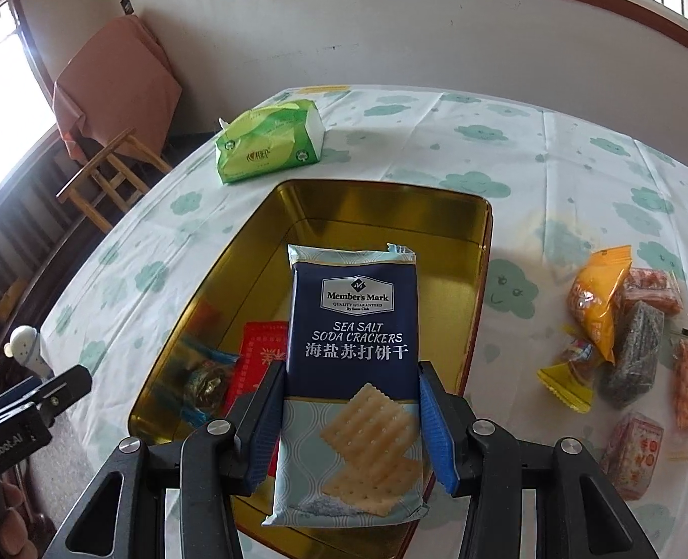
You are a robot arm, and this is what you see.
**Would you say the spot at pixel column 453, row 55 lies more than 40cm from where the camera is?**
Yes

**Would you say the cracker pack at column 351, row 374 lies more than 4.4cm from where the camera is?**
Yes

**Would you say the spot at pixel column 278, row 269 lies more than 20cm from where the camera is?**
Yes

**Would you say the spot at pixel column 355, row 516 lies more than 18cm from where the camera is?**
No

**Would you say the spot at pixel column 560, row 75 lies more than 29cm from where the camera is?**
Yes

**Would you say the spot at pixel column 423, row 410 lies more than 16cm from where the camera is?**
No

